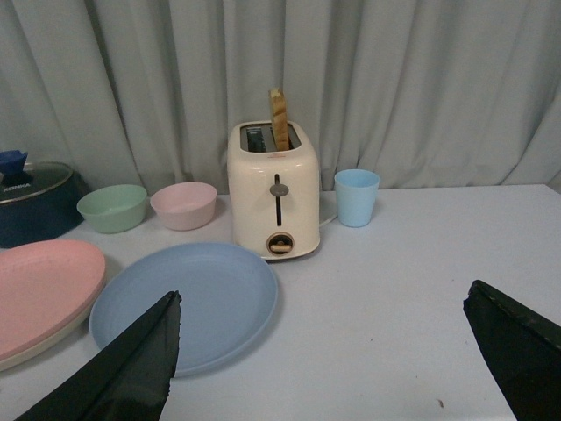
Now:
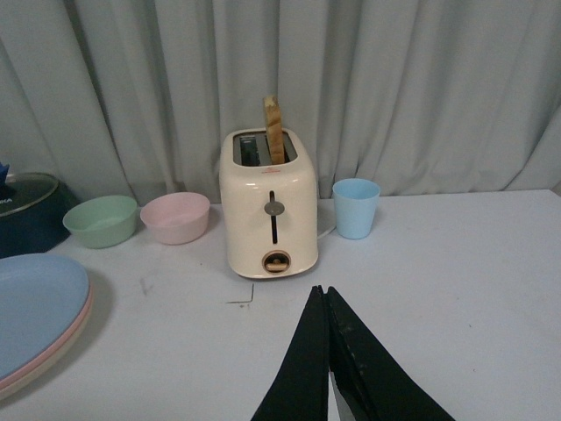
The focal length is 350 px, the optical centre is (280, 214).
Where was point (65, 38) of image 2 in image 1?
[84, 33]
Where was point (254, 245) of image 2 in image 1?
[259, 226]
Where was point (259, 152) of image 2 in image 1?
[264, 142]
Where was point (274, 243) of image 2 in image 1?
[279, 225]
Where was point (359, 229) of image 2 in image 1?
[360, 217]
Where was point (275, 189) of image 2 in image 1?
[280, 173]
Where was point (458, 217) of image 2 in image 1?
[455, 209]
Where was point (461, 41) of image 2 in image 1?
[457, 39]
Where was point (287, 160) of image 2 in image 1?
[291, 147]
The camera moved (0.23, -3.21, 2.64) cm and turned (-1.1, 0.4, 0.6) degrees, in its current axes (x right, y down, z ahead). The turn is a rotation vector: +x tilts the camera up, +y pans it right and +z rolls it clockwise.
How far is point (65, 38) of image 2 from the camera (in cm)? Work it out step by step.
In image 1: (84, 33)
Lens distortion: small
Without the rotation = (84, 33) rotated by (1.1, -0.4, -0.6) degrees = (77, 26)
Parallax in x = 77 − 65 = 12 px
Pixels from centre = 77 − 280 = -203 px
Depth = (focal length × move right − pixels from centre × move ahead) / parallax = (350 × 0.23 − (-203) × 2.64) / 12 = (80.5 − (-535.92)) / 12 = 616.42 / 12 = 51.4 cm
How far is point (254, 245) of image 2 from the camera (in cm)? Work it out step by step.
In image 1: (259, 226)
Lens distortion: small
Without the rotation = (259, 226) rotated by (1.1, -0.4, -0.6) degrees = (257, 220)
Parallax in y = 220 − 245 = -25 px
Pixels from centre = 220 − 214 = 6 px
Depth = (focal length × move down − pixels from centre × move ahead) / parallax = (350 × (-3.21) − 6 × 2.64) / (-25) = (-1123.5 − 15.84) / (-25) = -1139.34 / (-25) = 45.6 cm
